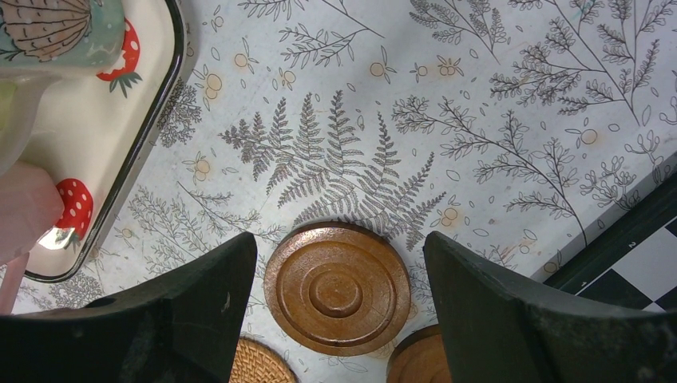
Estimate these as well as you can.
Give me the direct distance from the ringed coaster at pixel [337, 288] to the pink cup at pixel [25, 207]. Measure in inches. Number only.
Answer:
8.9
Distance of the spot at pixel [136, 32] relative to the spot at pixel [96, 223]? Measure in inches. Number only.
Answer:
5.6
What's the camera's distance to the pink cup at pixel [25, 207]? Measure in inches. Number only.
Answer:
9.3
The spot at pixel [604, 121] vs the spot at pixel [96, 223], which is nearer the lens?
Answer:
spot at pixel [604, 121]
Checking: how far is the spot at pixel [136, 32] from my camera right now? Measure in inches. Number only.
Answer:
8.8
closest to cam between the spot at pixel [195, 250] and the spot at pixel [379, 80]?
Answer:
spot at pixel [379, 80]
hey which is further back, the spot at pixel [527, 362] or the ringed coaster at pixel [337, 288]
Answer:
ringed coaster at pixel [337, 288]
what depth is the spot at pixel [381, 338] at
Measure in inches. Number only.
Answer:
10.2
